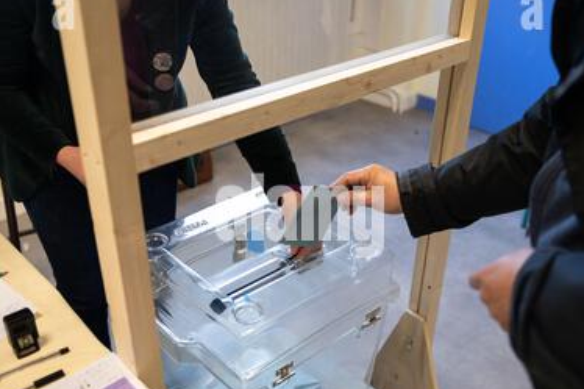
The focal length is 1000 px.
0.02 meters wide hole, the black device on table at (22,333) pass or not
no
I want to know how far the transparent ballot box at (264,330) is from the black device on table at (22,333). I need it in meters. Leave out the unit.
0.39
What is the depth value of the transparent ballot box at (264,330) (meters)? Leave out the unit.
1.67
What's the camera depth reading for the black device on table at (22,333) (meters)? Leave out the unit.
1.55
